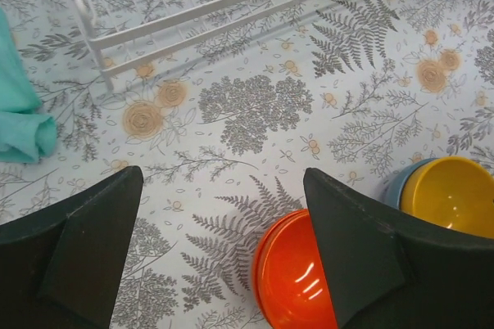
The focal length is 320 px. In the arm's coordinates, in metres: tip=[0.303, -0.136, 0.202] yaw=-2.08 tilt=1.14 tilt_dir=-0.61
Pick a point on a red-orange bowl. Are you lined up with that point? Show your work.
Red-orange bowl: at (292, 288)
Spot straight below the gripper: (186, 197)
Error right in the picture ~ 0.098 m
Error up in the picture ~ -0.084 m
Picture right, in the arm's axes = (cos(yaw), sin(yaw)) = (cos(-2.08), sin(-2.08)) = (-0.487, -0.873)
Picture up, in the arm's axes = (-sin(yaw), cos(yaw)) = (0.873, -0.487)
Move = error right * picture right + error up * picture up = 0.098 * (-0.487, -0.873) + (-0.084) * (0.873, -0.487) = (-0.121, -0.045) m
New position = tip + move = (0.303, -0.136) + (-0.121, -0.045) = (0.182, -0.181) m
Length of the move = sqrt((-0.121)**2 + (-0.045)**2) = 0.129 m
Lined up (within 0.02 m)? 0.129 >= 0.02, so no
